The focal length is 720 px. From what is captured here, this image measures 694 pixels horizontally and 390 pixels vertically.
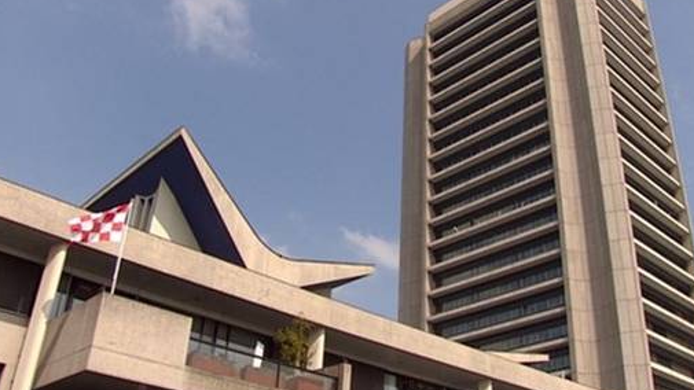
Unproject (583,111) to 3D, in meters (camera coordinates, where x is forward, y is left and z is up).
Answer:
(72.38, -24.39, 8.58)

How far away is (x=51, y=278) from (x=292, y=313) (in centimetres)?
833

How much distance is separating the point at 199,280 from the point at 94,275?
348cm

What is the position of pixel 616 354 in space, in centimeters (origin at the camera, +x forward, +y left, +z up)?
(5953, -2289, -1363)

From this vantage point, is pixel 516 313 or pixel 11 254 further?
pixel 516 313

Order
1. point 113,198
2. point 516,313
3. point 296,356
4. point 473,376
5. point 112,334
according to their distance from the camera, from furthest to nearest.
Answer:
point 516,313 > point 113,198 > point 473,376 > point 296,356 > point 112,334

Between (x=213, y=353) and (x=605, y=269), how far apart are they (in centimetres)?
4925

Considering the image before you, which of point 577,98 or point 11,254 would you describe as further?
point 577,98

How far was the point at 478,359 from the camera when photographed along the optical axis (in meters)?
32.5

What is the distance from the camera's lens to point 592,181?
68.0m

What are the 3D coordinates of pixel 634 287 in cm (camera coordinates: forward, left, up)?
(6095, -2505, -811)

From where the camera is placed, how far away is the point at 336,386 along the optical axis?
24905mm

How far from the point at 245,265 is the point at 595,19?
58.4m

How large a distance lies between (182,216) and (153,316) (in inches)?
566

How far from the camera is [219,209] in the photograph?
3334 cm

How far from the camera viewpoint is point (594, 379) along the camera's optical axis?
60.6 meters

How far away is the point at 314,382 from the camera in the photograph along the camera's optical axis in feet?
79.8

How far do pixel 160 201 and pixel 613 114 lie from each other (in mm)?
51372

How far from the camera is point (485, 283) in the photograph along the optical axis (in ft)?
241

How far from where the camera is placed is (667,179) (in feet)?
249

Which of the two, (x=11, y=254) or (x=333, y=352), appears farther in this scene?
(x=333, y=352)

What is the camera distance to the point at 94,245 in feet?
75.8

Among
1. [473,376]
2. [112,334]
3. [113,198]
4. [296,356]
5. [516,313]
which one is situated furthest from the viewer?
[516,313]
